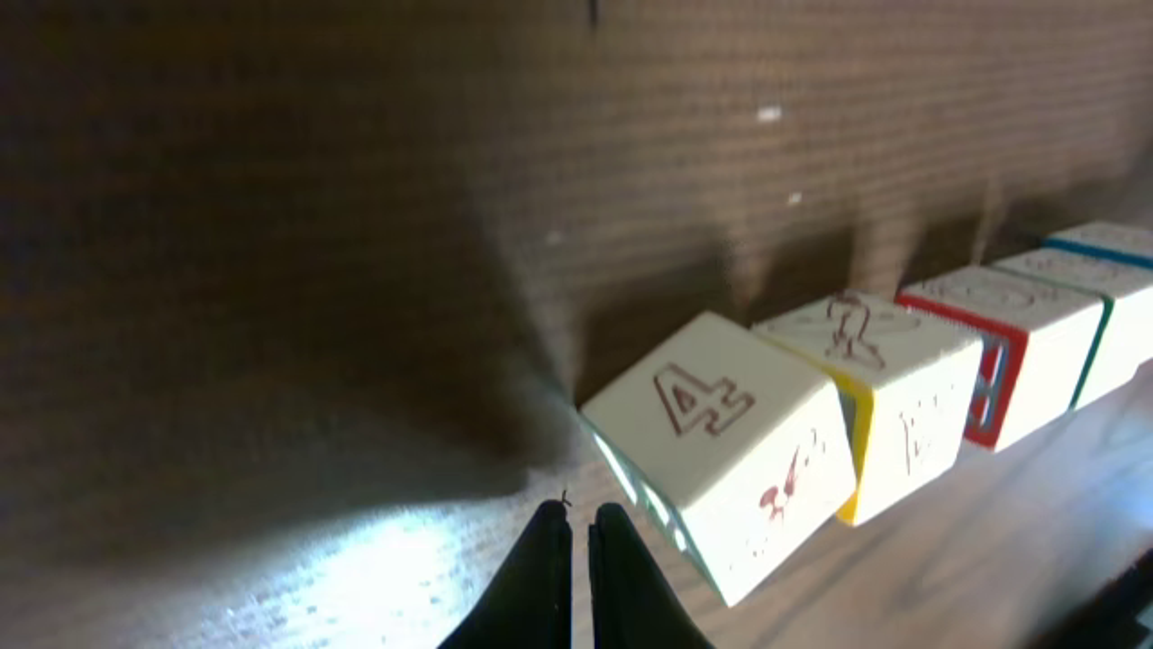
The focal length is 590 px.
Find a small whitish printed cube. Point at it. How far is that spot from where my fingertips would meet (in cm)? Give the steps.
Where the fingertips would meet: pixel (575, 533), depth ≈ 9.5 cm
Small whitish printed cube: pixel (717, 424), depth ≈ 8.7 cm
Forward = object depth - fingertip depth = 8.7 - 9.5 = -0.8 cm
Right of the fingertips ≈ 2.1 cm
Down from the fingertips ≈ -1.9 cm
Straight-line distance = sqrt(forward^2 + right^2 + down^2) = sqrt((-0.8)^2 + 2.1^2 + (-1.9)^2) = 2.9 cm
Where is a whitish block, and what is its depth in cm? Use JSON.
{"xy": [1114, 242], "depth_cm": 15.6}
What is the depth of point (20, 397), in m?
0.062
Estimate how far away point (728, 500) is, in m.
0.082
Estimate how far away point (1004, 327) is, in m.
0.119
